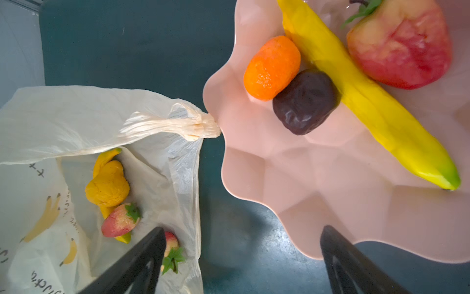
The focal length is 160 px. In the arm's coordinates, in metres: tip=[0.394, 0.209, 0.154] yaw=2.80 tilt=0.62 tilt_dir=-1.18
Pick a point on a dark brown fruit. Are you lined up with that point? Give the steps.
Dark brown fruit: at (305, 101)
Where the gripper would land, going straight down: (276, 188)
Error right in the image ≈ 0.031 m
Error up in the image ≈ 0.084 m
Image right, in the arm's axes = (cos(yaw), sin(yaw)) = (cos(2.80), sin(2.80)) = (-0.942, 0.335)
Image up, in the arm's axes = (-sin(yaw), cos(yaw)) = (-0.335, -0.942)
Move = error right * image right + error up * image up = 0.031 * (-0.942, 0.335) + 0.084 * (-0.335, -0.942) = (-0.057, -0.069) m
Target = tip + move = (0.394, 0.209) + (-0.057, -0.069) = (0.337, 0.140) m
Distance to move = sqrt((-0.057)^2 + (-0.069)^2) = 0.089 m
Lined up (within 0.02 m)? 0.089 >= 0.02, so no
